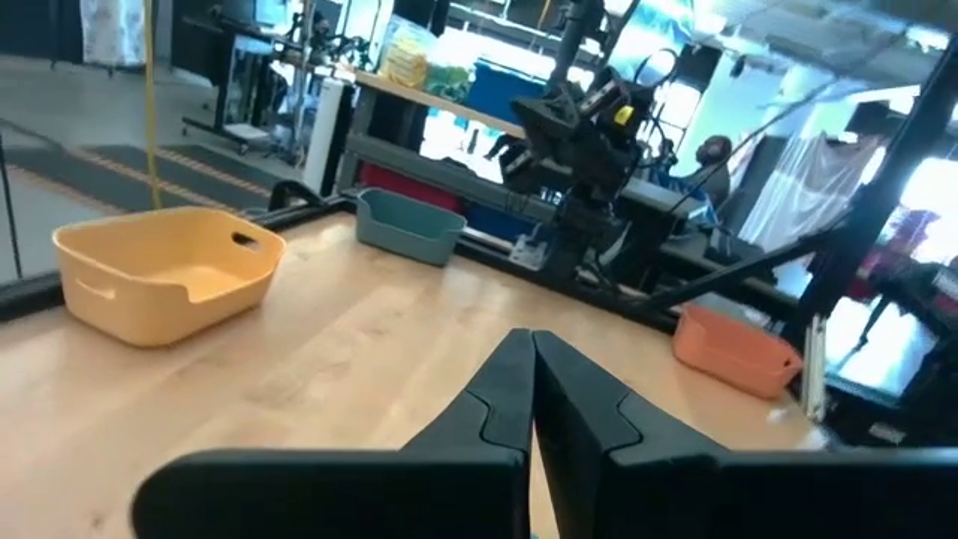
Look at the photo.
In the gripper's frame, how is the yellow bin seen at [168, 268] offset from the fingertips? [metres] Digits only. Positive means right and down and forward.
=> (-0.29, 0.09, 0.31)
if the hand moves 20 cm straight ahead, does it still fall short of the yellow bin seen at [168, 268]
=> yes
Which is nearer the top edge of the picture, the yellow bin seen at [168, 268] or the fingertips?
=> the yellow bin seen at [168, 268]
